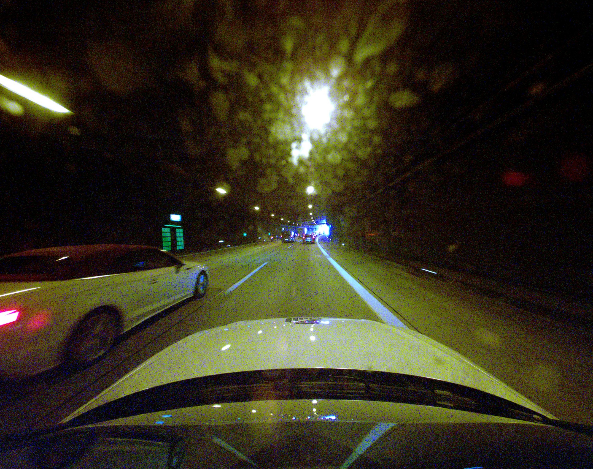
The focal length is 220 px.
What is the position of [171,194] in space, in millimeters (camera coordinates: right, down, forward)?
(-9904, -2889, 16982)

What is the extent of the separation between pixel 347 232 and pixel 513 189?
23864 millimetres

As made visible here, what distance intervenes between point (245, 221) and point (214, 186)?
77.9 feet

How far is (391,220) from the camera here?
1331 cm

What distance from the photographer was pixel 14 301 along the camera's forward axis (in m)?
1.99

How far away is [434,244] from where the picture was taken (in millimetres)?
8964

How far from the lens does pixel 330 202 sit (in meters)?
27.2

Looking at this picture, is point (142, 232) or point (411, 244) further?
point (142, 232)

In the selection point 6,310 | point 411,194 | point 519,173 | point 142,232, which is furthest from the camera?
point 142,232

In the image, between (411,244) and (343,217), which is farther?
(343,217)

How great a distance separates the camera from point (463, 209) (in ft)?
23.6

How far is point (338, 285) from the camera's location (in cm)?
651

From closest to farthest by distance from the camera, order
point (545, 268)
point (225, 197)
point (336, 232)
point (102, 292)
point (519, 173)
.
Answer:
point (102, 292) < point (545, 268) < point (519, 173) < point (225, 197) < point (336, 232)

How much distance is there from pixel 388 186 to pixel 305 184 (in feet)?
19.5

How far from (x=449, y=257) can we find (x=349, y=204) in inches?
611

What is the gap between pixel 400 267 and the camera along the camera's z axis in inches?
382

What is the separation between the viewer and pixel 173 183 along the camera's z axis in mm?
14064

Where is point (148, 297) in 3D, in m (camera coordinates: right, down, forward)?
(-2.45, 1.02, 3.56)

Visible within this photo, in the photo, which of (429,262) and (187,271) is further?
(429,262)

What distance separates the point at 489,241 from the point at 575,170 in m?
2.52

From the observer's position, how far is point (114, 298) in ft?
9.45

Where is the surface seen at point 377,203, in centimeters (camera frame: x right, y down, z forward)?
(547, -211, 1589)

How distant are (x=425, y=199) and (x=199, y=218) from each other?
20.6 meters
